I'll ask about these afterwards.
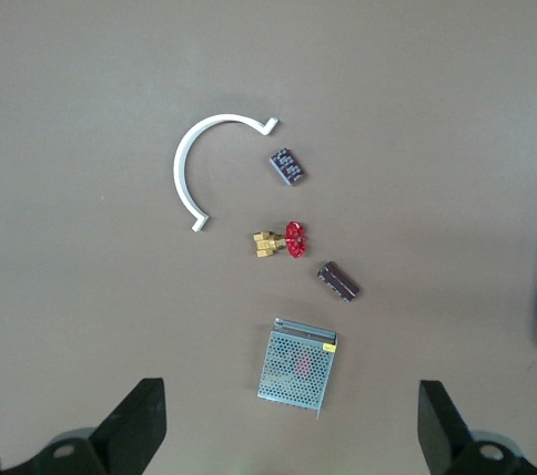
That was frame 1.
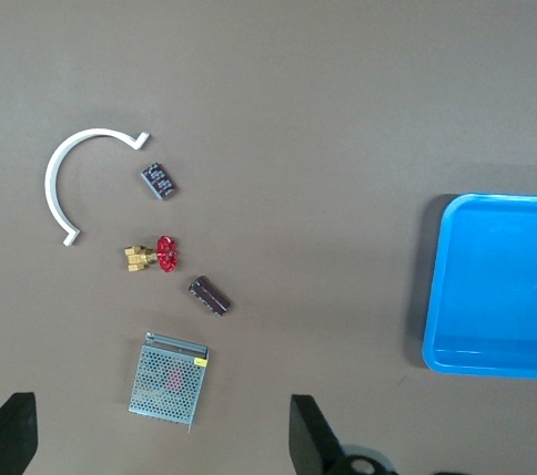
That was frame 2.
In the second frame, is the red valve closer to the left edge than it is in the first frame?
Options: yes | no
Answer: yes
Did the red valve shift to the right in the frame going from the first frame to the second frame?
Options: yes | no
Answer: no
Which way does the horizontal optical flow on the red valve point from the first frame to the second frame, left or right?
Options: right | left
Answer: left
